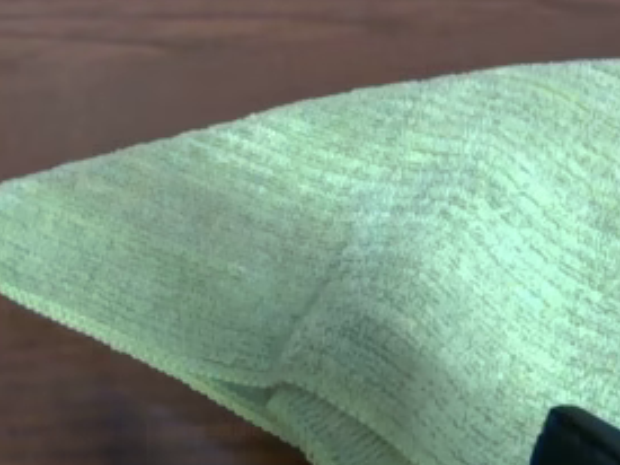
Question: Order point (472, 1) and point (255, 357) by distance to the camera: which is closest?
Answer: point (255, 357)

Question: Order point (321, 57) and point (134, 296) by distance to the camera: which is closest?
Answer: point (134, 296)

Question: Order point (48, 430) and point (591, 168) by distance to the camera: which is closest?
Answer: point (48, 430)

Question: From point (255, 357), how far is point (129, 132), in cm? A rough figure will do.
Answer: about 11 centimetres

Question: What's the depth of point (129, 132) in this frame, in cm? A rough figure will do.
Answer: about 27 centimetres

